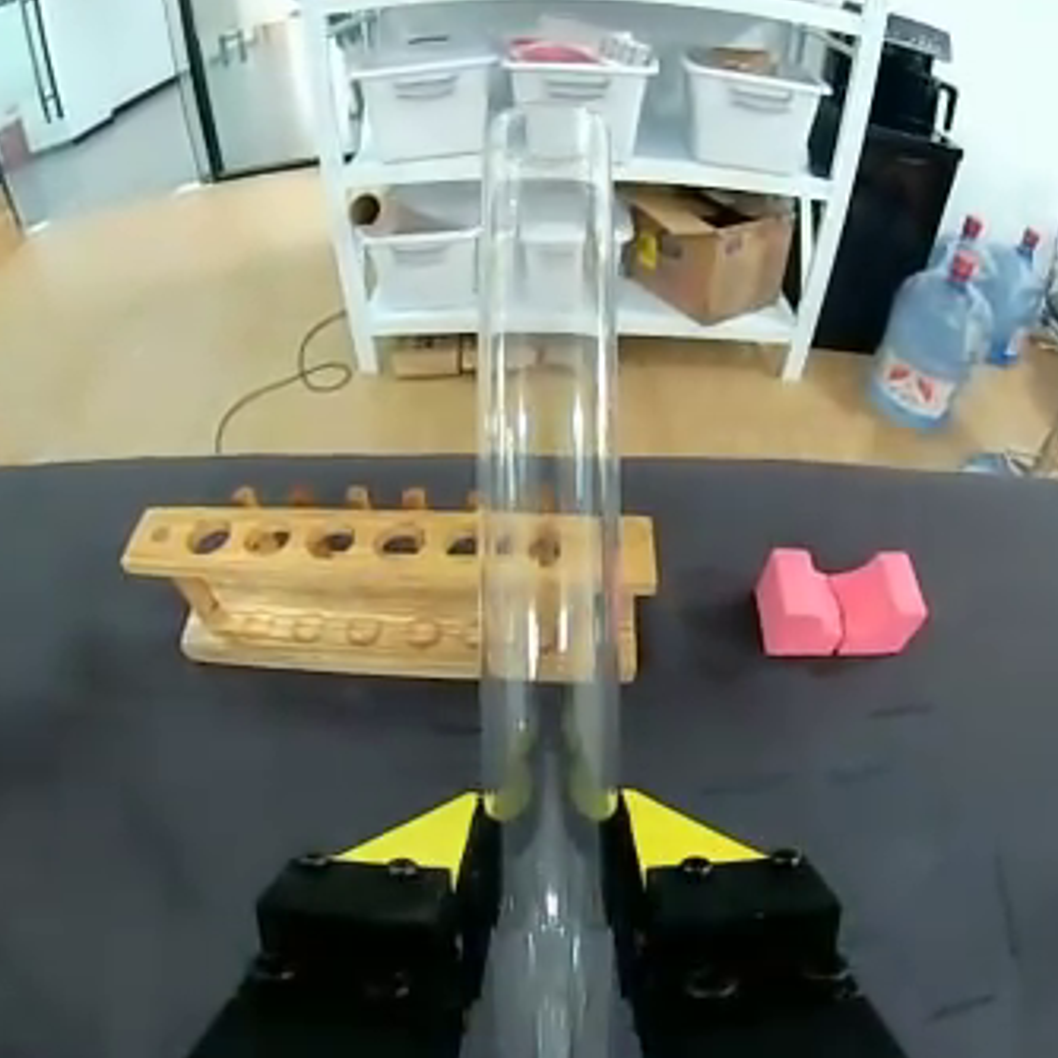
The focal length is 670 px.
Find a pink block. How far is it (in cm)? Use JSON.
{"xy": [796, 609], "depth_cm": 31.3}
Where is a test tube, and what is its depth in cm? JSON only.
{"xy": [543, 248], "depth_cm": 9.6}
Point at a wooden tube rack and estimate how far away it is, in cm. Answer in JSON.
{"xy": [340, 609], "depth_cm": 32.7}
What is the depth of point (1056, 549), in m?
0.396
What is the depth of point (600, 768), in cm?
9.5
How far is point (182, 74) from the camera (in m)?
2.224
